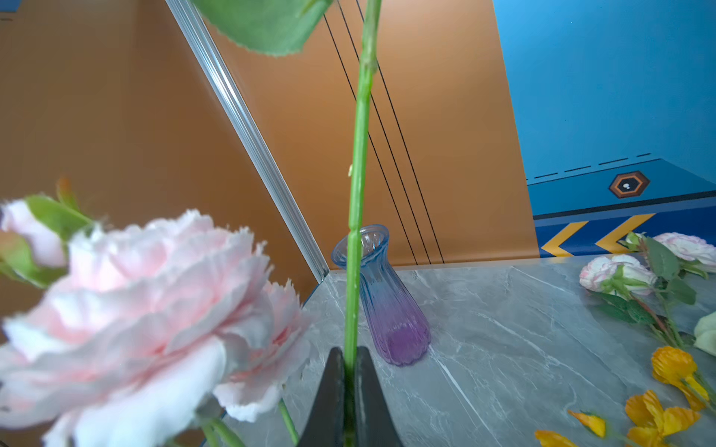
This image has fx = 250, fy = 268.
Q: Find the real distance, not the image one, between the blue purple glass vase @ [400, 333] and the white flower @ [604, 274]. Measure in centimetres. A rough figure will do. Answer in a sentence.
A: The estimated distance from the white flower @ [604, 274] to the blue purple glass vase @ [400, 333] is 32 centimeters.
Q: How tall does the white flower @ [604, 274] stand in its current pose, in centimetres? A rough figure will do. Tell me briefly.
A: The white flower @ [604, 274] rises 5 centimeters from the table.
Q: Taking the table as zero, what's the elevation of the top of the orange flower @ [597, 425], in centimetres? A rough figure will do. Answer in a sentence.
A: Measured up from the table, the highest point of the orange flower @ [597, 425] is at 9 centimeters.
